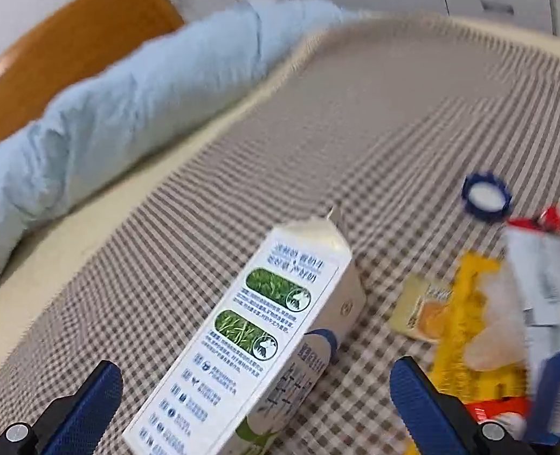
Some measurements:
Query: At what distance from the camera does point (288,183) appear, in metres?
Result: Approx. 0.413m.
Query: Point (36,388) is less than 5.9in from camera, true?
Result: No.
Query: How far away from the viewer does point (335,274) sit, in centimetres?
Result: Approx. 21.7cm.
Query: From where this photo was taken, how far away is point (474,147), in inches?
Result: Approx. 13.4in.
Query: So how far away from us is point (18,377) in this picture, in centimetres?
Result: Approx. 35.8cm.
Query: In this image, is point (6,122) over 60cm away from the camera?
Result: Yes.
